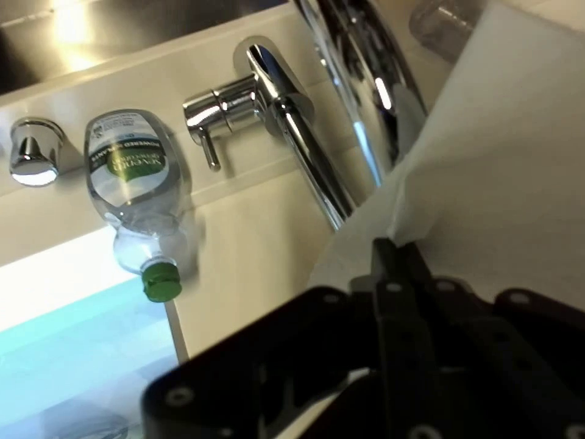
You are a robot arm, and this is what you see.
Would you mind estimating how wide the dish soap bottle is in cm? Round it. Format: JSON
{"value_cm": 8}
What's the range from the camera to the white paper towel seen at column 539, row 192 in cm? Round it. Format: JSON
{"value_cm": 17}
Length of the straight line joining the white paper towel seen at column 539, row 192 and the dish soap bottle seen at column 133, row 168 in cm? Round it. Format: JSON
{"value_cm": 36}
